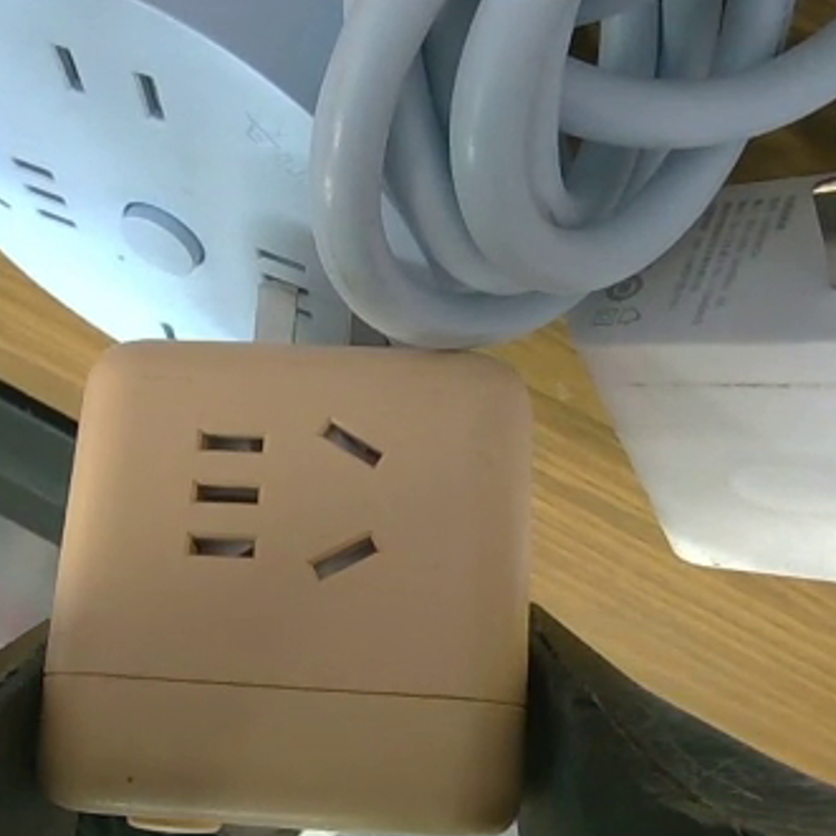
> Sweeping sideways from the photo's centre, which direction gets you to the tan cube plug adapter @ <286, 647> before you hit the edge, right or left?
Left.
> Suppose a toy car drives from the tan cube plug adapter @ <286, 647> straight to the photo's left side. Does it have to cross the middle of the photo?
No.
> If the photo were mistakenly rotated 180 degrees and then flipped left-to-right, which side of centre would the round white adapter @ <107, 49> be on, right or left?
Left.
